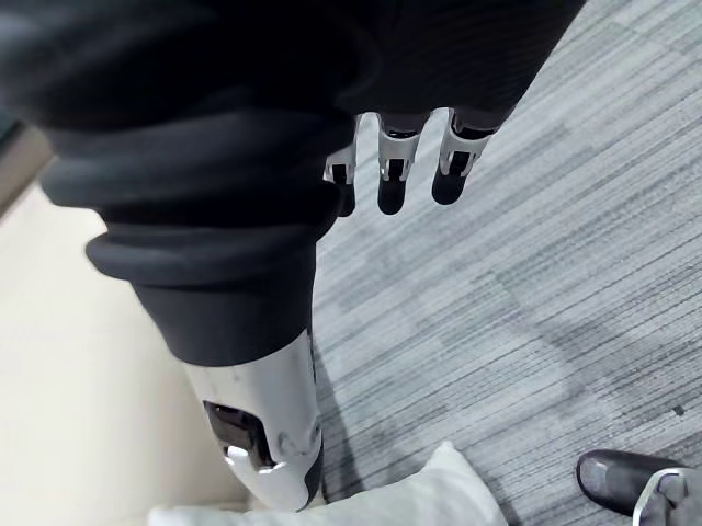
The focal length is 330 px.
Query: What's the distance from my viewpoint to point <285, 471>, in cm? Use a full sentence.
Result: The estimated depth of point <285, 471> from the camera is 7.8 cm.
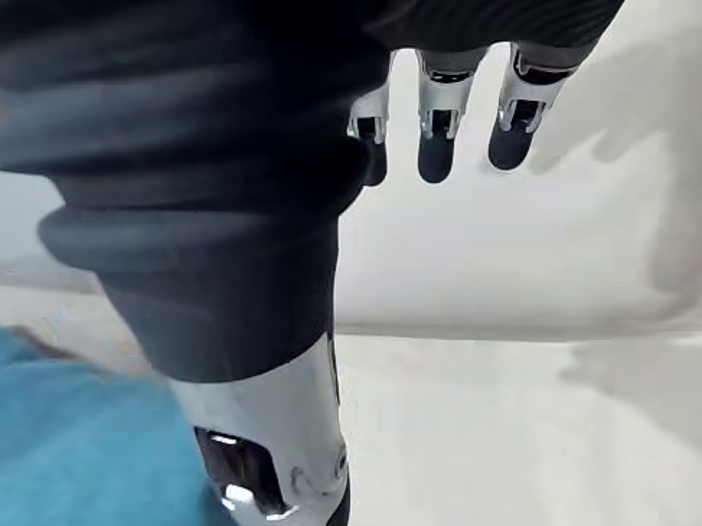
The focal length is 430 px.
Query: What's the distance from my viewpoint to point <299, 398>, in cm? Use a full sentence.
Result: The estimated depth of point <299, 398> from the camera is 7.5 cm.
